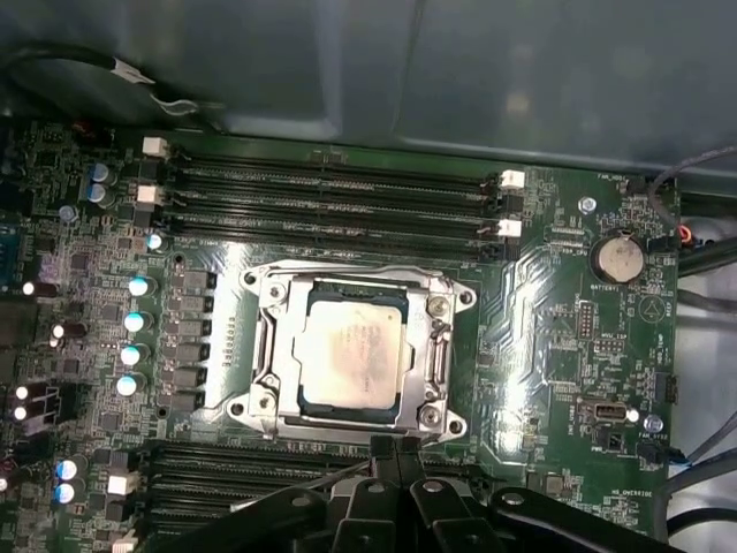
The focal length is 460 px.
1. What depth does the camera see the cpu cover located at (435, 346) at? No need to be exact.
Approximately 193 mm.
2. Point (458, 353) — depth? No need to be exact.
About 199 mm.
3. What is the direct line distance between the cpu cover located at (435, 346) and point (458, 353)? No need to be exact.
They're about 13 mm apart.
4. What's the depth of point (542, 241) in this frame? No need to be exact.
Close to 203 mm.
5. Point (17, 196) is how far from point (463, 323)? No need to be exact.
That's roughly 198 mm.
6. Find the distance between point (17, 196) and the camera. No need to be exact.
The camera is 192 mm from point (17, 196).
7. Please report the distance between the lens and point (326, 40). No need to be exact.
131 mm, roughly.
